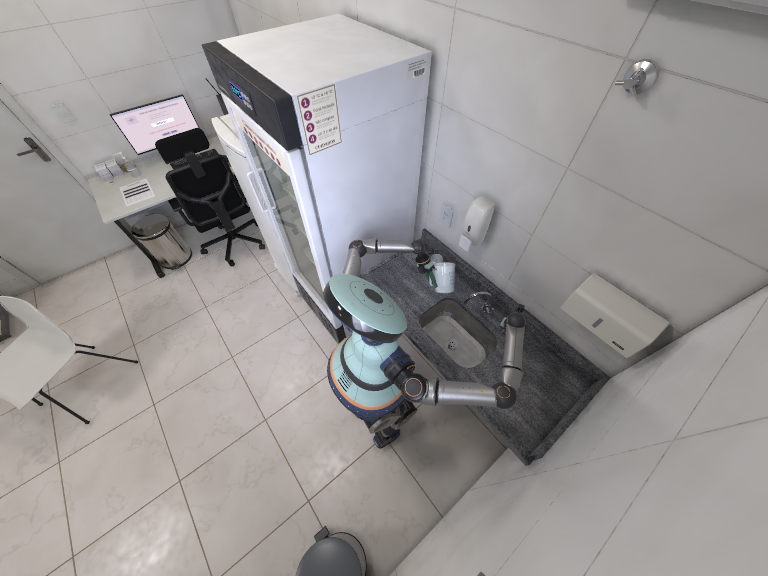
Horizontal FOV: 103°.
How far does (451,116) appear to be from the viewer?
1.307m

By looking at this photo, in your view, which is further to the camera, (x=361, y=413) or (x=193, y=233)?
(x=193, y=233)

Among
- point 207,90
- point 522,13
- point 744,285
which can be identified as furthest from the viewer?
point 207,90

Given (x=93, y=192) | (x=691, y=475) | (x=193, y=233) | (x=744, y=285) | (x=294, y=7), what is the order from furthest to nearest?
1. (x=193, y=233)
2. (x=93, y=192)
3. (x=294, y=7)
4. (x=744, y=285)
5. (x=691, y=475)

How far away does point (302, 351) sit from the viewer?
8.132 ft

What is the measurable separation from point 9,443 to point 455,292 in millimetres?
3143

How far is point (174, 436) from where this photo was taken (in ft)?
6.945

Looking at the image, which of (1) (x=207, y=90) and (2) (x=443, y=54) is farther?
(1) (x=207, y=90)

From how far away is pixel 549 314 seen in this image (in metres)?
1.438

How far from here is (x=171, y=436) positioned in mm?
2117

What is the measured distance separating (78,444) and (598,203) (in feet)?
10.712

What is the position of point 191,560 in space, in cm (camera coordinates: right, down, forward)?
(-108.6, 153.7, 174.1)

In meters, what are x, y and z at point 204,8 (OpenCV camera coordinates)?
(-1.393, -2.169, 2.394)

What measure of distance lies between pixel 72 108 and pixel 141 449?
2.528 m

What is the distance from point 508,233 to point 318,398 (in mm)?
1720

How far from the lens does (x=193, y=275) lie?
9.647 ft

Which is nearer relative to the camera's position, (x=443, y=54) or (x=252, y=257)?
(x=443, y=54)

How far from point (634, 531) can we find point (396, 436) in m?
1.796

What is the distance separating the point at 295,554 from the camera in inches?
69.02

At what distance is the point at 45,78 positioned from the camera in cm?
212.8

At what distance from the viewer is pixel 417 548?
169.0 cm

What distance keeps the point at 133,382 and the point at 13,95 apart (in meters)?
2.126

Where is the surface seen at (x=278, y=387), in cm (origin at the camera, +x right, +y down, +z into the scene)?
(-79.0, 74.5, 231.0)
